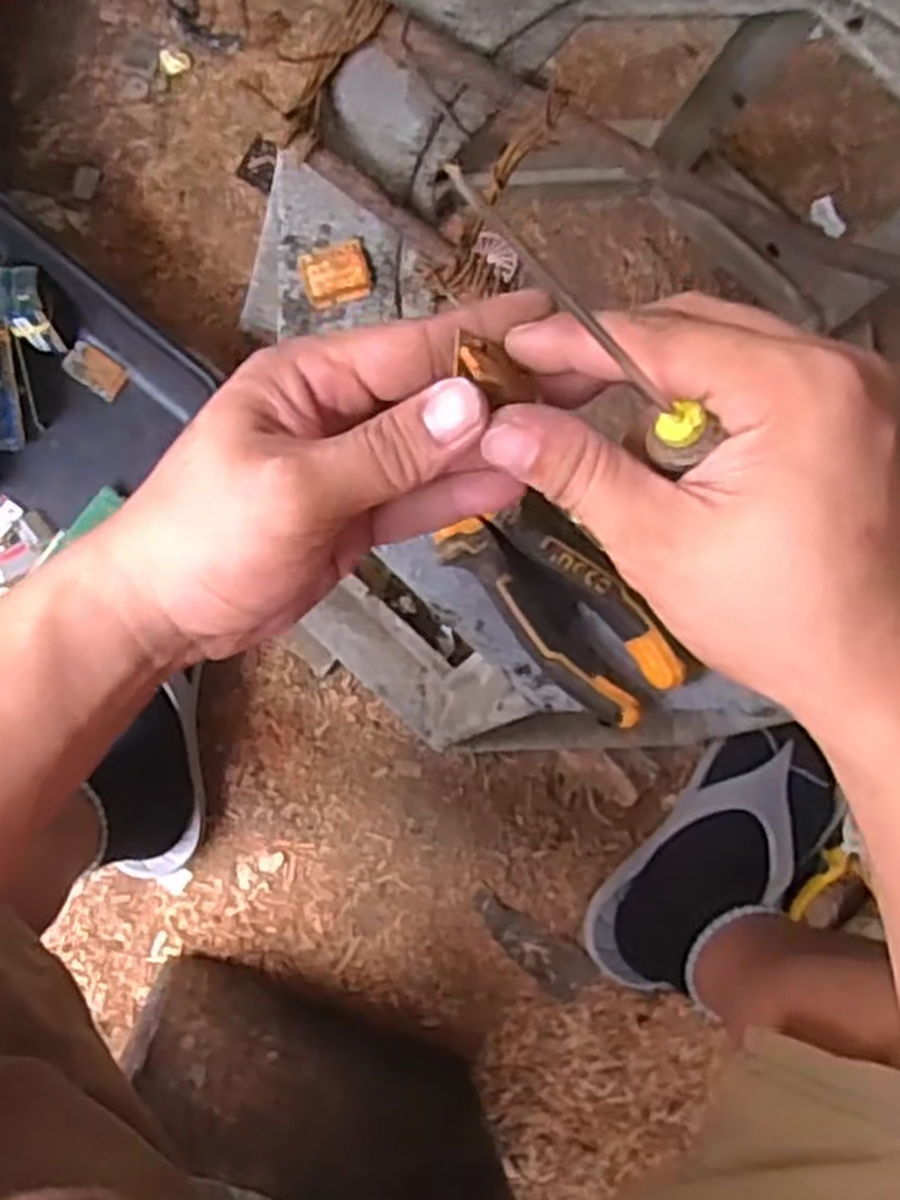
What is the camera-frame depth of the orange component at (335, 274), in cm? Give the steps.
Edges: (301, 285), (371, 264)
True size across the view ≈ 3.3 cm
Apparent size = √((371 - 301)² + (285 - 264)²) = 73 px
Focal length ≈ 950 px
Depth = focal length × true size / apparent size = 950 × 3.3 / 73 = 42.9 cm
